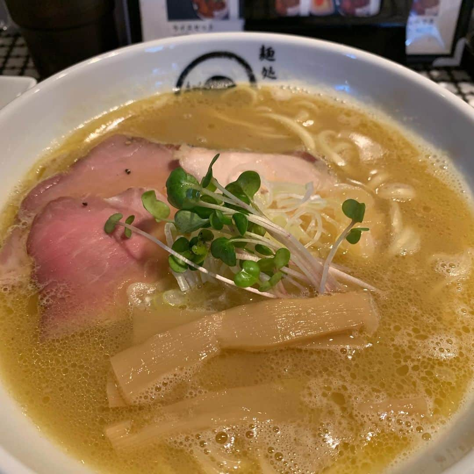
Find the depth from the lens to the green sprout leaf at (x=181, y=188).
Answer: 26.9 centimeters
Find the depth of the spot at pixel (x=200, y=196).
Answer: 27.0 centimeters
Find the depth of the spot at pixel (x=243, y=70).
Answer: 36.7 centimeters
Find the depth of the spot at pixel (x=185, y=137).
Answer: 34.6 centimeters
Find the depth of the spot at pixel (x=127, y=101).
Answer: 36.1 centimeters
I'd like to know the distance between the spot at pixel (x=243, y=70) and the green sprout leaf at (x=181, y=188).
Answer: 12.4 centimeters
